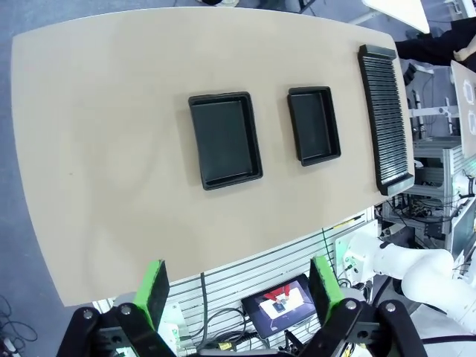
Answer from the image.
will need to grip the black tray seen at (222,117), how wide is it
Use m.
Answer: I'd say 0.127 metres.
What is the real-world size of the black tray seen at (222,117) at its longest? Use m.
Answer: My estimate is 0.189 metres.
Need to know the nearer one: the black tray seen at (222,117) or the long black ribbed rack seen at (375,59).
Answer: Looks like the black tray.
